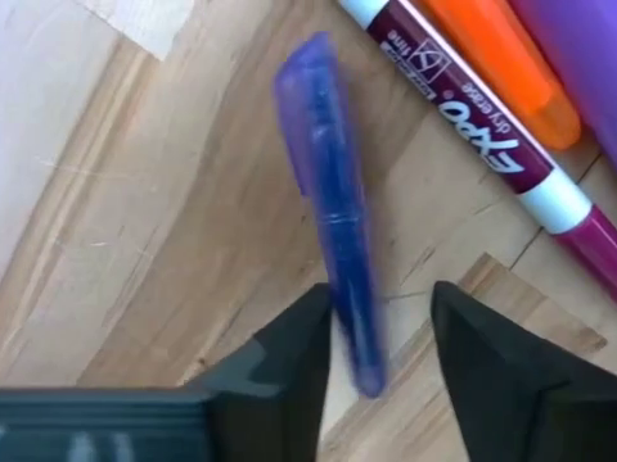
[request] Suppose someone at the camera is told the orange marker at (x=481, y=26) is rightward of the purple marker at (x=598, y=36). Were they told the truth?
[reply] no
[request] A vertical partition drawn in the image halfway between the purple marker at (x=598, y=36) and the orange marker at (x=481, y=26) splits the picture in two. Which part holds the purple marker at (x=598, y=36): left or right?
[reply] right
